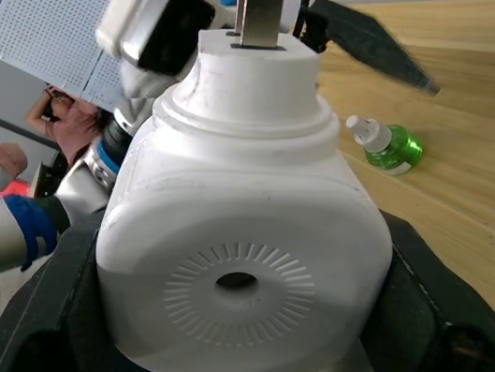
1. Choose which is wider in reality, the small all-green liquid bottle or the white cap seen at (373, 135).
The small all-green liquid bottle.
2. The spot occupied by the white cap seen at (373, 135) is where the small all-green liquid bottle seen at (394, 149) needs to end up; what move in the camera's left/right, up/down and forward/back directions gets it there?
Left by 22mm; up by 12mm; back by 6mm.
